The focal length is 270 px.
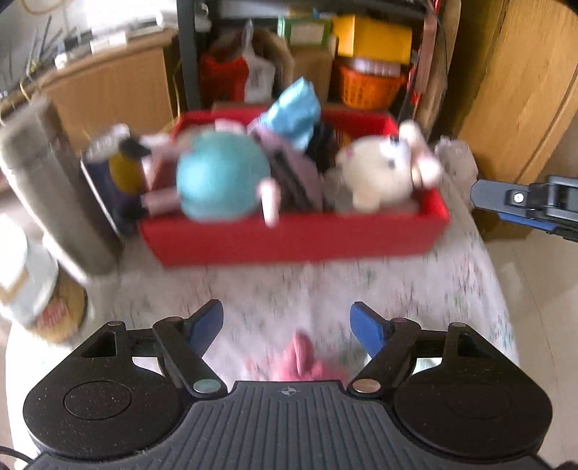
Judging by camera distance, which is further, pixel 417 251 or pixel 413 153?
pixel 417 251

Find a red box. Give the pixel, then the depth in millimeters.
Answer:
[296,238], 228 millimeters

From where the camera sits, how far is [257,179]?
18.3 cm

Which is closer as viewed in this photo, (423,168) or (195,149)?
(195,149)

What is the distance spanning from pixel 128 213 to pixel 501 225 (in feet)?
2.762

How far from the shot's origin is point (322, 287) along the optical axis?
0.252 meters

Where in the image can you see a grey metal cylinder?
(54, 195)

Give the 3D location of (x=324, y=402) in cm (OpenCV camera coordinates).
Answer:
(0.9, 3.8, 5.6)

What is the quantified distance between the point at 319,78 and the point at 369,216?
60.2cm

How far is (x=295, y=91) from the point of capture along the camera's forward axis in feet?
0.887

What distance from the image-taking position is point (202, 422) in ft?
0.156

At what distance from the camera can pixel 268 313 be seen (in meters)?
0.235

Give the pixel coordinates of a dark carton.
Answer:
(108,180)

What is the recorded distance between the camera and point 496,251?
2.069ft

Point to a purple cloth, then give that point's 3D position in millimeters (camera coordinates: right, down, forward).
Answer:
(296, 173), at (7, -60, 224)

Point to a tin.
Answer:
[32,289]

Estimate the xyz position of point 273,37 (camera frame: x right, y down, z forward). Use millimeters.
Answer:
(-38, -531, 546)

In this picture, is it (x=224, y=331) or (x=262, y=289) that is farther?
(x=262, y=289)

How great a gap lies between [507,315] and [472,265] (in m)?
0.080

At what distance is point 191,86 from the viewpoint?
0.509m

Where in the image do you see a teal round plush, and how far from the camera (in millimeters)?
(220, 177), 172 millimeters

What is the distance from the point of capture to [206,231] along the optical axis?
0.209m

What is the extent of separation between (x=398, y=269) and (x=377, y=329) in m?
0.186
